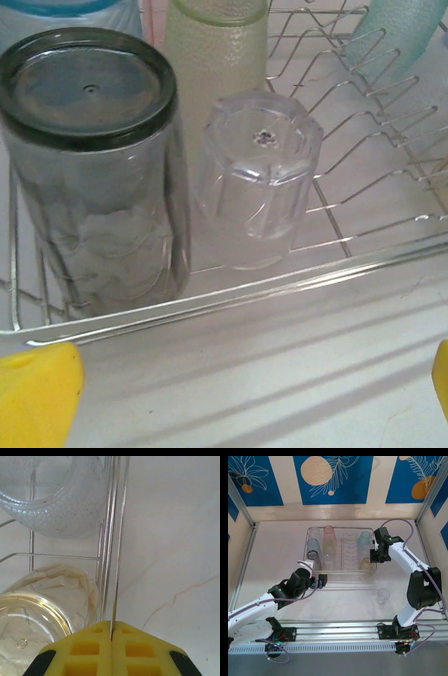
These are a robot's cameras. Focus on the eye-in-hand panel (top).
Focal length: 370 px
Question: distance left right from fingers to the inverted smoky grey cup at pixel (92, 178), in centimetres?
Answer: 5.5 centimetres left

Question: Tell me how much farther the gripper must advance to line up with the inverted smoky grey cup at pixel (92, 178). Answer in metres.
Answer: 0.048 metres

